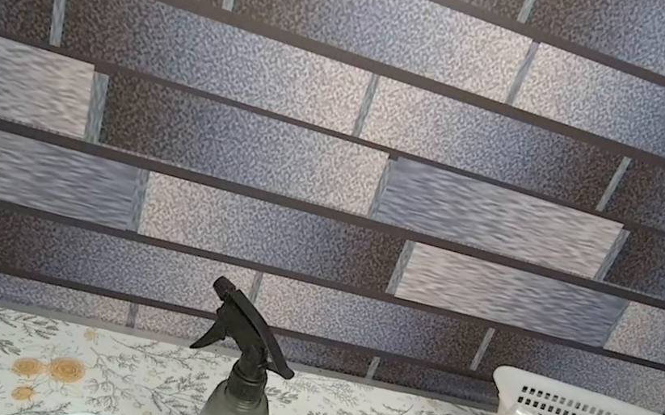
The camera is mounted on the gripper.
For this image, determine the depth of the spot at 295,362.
Around 29.9 inches

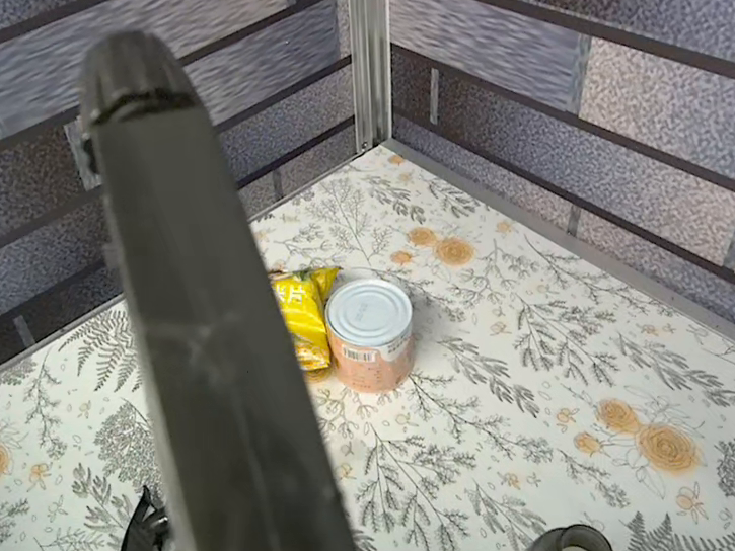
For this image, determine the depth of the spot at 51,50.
Around 23.0 inches

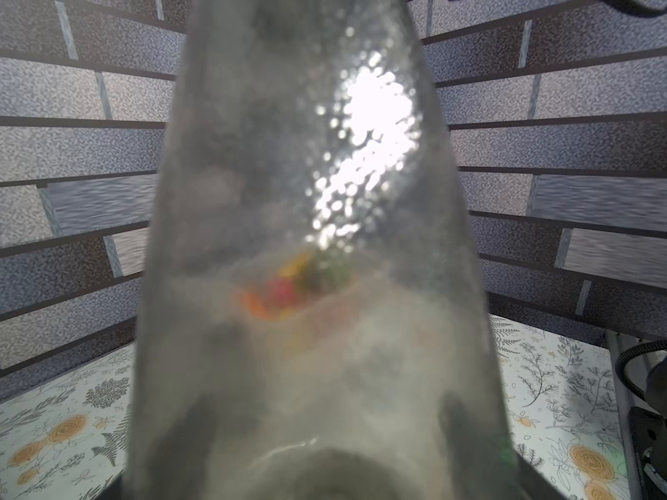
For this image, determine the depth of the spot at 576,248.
Around 22.2 inches

